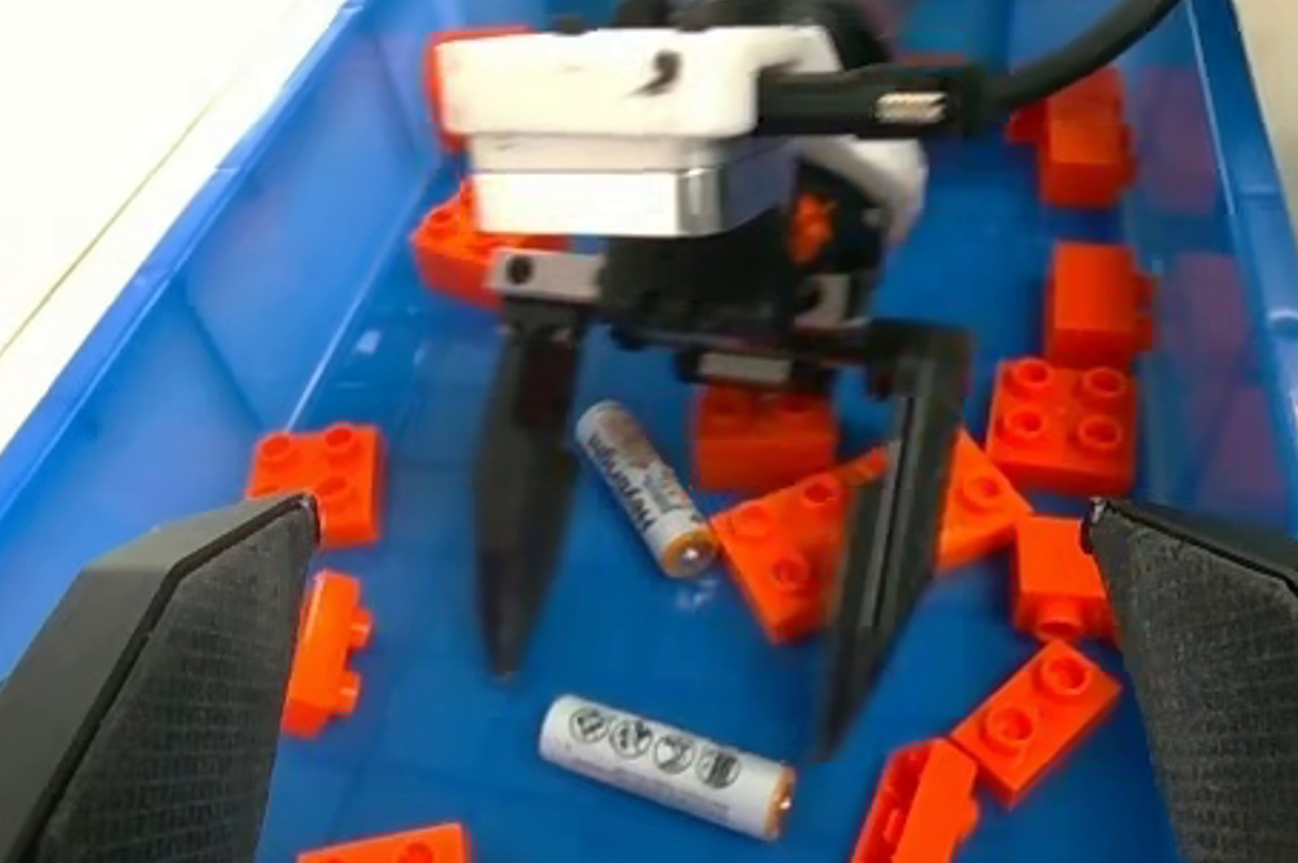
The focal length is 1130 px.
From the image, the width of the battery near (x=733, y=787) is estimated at 1.3 cm.
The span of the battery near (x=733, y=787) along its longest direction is 4.6 cm.
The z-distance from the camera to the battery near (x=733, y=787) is 19.2 cm.
